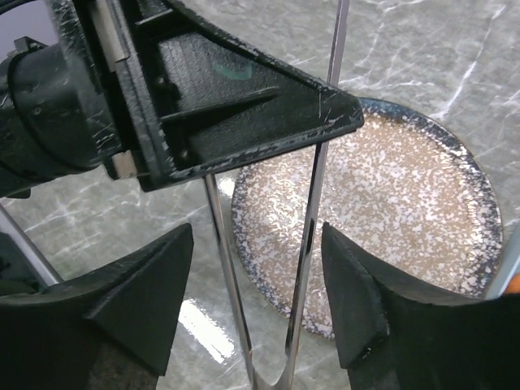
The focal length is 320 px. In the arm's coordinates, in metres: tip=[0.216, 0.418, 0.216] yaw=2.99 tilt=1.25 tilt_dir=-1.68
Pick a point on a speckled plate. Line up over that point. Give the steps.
Speckled plate: pixel (407, 191)
Where the gripper would land: (284, 279)
Gap right in the picture ≈ 0.136 m
Gap up in the picture ≈ 0.094 m
Picture right, in the arm's axes = (cos(yaw), sin(yaw)) = (cos(2.99), sin(2.99)) = (-0.989, 0.151)
Picture up, in the arm's axes = (-sin(yaw), cos(yaw)) = (-0.151, -0.989)
Move = gap right × picture right + gap up × picture up = 0.136 × (-0.989, 0.151) + 0.094 × (-0.151, -0.989) = (-0.149, -0.072) m
Target = tip + move = (0.216, 0.418) + (-0.149, -0.072) = (0.067, 0.346) m
Length of the move = √((-0.149)² + (-0.072)²) = 0.165 m
Lined up before moving (within 0.02 m)? 0.165 ≥ 0.02, so no
